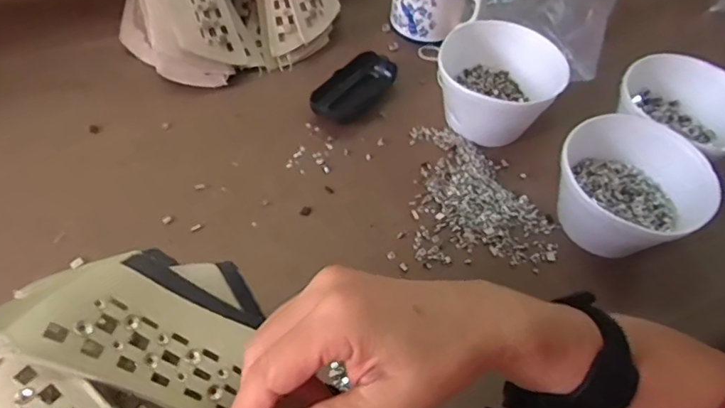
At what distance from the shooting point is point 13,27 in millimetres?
599

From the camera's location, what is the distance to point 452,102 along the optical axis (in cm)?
55.8

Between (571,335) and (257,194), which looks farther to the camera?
(257,194)

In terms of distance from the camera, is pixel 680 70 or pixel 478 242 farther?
pixel 680 70

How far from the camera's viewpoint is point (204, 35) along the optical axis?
58.0 cm

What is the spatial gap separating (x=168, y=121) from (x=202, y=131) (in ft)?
0.123

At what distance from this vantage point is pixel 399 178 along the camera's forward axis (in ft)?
1.830

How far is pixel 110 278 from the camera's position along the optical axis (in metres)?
0.272

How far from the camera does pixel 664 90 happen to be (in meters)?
0.594

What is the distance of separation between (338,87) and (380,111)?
53 millimetres

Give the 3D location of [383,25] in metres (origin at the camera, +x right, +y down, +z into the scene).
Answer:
(0.027, -0.227, 0.697)

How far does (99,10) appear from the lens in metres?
0.616

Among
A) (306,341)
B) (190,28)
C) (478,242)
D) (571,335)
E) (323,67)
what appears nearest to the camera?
(306,341)

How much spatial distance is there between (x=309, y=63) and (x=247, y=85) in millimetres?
79

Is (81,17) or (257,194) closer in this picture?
(257,194)

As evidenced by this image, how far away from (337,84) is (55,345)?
1.381 ft

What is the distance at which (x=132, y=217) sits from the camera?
505 millimetres

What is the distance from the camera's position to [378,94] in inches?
24.42

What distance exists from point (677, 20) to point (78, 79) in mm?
828

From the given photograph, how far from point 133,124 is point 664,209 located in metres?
0.530

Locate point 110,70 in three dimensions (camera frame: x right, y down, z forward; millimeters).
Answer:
(-282, -149, 616)

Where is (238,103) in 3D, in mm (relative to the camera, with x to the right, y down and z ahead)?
(-135, -109, 597)

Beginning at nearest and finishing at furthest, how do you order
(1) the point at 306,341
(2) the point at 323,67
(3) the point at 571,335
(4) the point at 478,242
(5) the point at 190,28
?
(1) the point at 306,341, (3) the point at 571,335, (4) the point at 478,242, (5) the point at 190,28, (2) the point at 323,67
